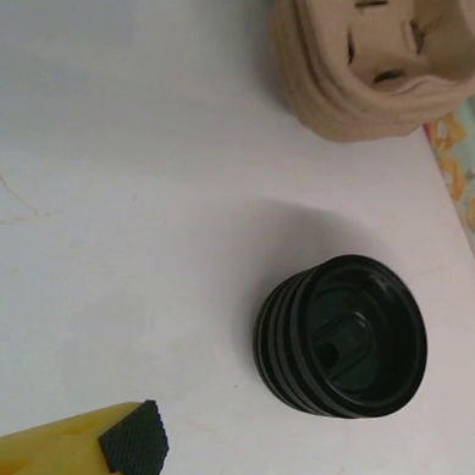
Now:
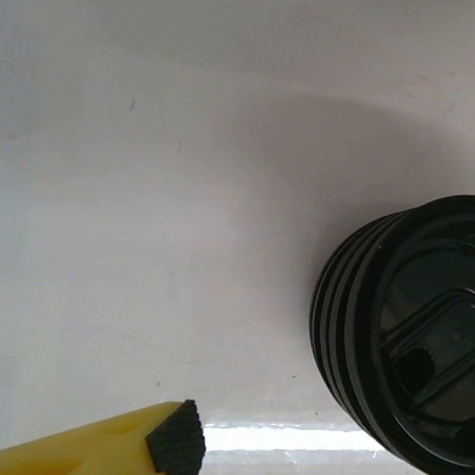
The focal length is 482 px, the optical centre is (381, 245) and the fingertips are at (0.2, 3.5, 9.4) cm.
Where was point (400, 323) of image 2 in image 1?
[318, 329]
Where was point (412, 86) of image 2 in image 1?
[315, 193]
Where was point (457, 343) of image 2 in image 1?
[351, 342]
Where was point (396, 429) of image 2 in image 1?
[325, 385]
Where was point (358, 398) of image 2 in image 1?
[300, 369]
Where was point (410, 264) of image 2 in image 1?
[323, 296]
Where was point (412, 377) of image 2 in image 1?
[328, 360]
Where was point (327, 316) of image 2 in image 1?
[275, 325]
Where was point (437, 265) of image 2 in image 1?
[338, 296]
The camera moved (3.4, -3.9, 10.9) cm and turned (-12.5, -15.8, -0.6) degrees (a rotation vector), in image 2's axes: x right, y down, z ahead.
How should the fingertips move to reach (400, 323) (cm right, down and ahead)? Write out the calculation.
In image 1: (318, 329)
Lens distortion: small
Corrected for the turn = (318, 329) rotated by (12.5, 15.8, 0.6) degrees = (452, 222)
Parallax in y = 222 - 323 = -101 px
Pixels from centre = 222 - 245 = -23 px
Depth = (focal length * move down - pixels from centre * move ahead) / parallax = (482 * (-3.9) - (-23) * 10.9) / (-101) = (-1879.8 - (-250.7)) / (-101) = -1629.1 / (-101) = 16.1 cm
Right of the camera = (x - centre x) * depth / focal length = (400 - 381) * 16.1 / 482 = 0.6 cm
Down from the camera = (y - centre y) * depth / focal length = (323 - 245) * 16.1 / 482 = 2.6 cm
From the fingertips = (right, down, depth) - fingertips = (0.6, 2.6, 16.1) - (0.2, 3.5, 9.4) = (0.4, -0.9, 6.7) cm
Between the fingers? no
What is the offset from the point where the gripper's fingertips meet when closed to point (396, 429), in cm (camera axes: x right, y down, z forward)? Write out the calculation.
In image 1: (325, 385)
Lens distortion: small
Corrected for the turn = (325, 385) rotated by (12.5, 15.8, 0.6) degrees = (458, 276)
Parallax in y = 276 - 429 = -153 px
Pixels from centre = 276 - 245 = 31 px
Depth = (focal length * move down - pixels from centre * move ahead) / parallax = (482 * (-3.9) - 31 * 10.9) / (-153) = (-1879.8 - 337.9) / (-153) = -2217.7 / (-153) = 14.5 cm
Right of the camera = (x - centre x) * depth / focal length = (396 - 381) * 14.5 / 482 = 0.5 cm
Down from the camera = (y - centre y) * depth / focal length = (429 - 245) * 14.5 / 482 = 5.5 cm
From the fingertips = (right, down, depth) - fingertips = (0.5, 5.5, 14.5) - (0.2, 3.5, 9.4) = (0.3, 2.0, 5.1) cm
Between the fingers? no
